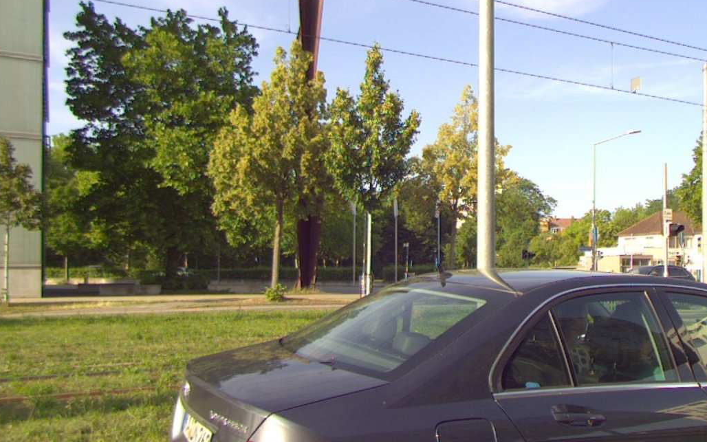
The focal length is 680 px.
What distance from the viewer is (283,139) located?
29.1m

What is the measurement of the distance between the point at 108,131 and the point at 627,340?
3967 centimetres

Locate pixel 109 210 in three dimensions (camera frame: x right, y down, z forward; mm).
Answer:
(-12696, -472, 37759)

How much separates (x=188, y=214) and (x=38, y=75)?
10320 millimetres

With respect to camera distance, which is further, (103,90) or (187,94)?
(103,90)

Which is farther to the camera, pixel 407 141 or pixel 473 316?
pixel 407 141

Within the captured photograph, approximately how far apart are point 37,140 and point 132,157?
4.35m

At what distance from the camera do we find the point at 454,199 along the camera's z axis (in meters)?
35.8

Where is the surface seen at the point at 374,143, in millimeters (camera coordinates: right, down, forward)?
(579, -1870, 17184)

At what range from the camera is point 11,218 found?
29016 mm

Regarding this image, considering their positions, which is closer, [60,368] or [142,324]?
[60,368]

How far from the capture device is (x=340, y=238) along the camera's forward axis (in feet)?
230

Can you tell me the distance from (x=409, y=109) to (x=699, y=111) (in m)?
14.8

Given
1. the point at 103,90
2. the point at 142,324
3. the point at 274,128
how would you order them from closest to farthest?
the point at 142,324, the point at 274,128, the point at 103,90

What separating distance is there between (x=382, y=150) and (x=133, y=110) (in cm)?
3083

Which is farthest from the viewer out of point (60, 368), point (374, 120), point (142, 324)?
point (374, 120)

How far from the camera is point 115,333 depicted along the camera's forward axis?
43.7 feet

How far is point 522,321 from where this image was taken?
2.51m

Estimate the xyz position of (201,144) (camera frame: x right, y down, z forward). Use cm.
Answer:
(-794, -388, 3747)

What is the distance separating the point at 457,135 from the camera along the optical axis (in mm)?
35344

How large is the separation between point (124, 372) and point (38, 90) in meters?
29.9

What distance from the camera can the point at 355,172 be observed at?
17.3 m

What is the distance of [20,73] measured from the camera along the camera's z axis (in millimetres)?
34429
